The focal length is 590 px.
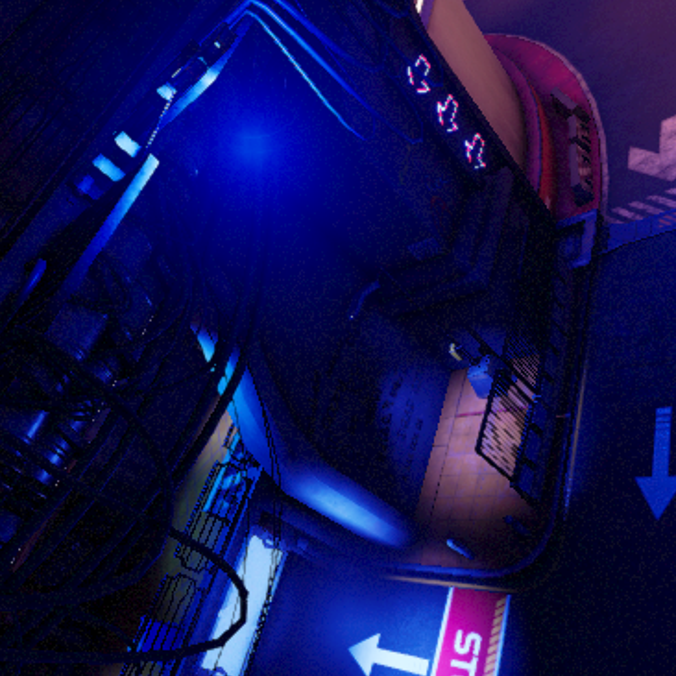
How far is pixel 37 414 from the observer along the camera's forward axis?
752 cm

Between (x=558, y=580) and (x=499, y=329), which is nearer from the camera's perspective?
(x=558, y=580)

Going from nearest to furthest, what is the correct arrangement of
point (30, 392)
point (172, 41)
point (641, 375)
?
point (30, 392)
point (172, 41)
point (641, 375)

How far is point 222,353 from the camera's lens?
1017 cm

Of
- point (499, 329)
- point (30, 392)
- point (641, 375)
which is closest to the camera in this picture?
point (30, 392)

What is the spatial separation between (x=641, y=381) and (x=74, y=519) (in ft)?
44.5

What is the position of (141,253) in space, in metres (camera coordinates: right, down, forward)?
(-2.85, -1.19, 8.96)

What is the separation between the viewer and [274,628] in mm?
16344

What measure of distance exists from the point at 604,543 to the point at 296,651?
9.30 metres

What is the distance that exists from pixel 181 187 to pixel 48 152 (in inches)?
174

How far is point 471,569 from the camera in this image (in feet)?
49.4

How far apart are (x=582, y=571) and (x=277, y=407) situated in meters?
8.23

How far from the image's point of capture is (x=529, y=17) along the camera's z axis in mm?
33373

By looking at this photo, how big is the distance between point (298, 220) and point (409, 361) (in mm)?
5606

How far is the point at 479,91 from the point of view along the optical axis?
2083 centimetres

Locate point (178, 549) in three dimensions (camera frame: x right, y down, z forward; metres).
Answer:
(-3.86, 5.20, 14.29)

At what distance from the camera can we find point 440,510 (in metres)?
17.0

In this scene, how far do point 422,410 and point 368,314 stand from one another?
3618mm

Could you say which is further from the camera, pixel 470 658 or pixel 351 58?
pixel 470 658

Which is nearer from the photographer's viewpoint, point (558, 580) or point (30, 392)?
point (30, 392)

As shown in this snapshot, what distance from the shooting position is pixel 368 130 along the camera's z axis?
48.5 feet

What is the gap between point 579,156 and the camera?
2133 centimetres

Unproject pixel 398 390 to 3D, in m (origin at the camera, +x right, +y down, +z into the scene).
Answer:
(1.91, 1.69, 18.16)
